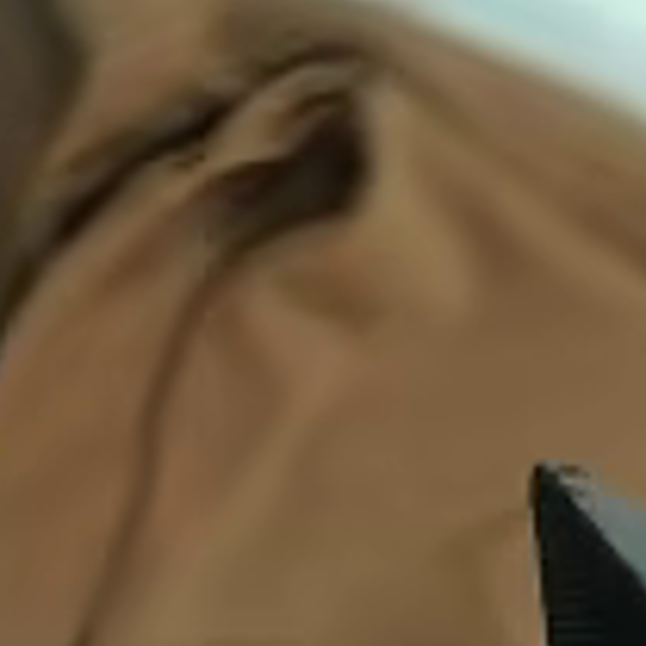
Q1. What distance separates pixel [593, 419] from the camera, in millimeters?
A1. 405 millimeters.

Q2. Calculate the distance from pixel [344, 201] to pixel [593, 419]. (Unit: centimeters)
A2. 10.5 centimeters.

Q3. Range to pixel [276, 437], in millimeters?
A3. 354 millimeters.

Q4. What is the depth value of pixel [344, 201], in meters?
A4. 0.345 meters.

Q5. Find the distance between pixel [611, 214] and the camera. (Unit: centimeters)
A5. 39.8 centimeters.

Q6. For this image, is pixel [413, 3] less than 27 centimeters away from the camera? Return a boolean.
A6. False

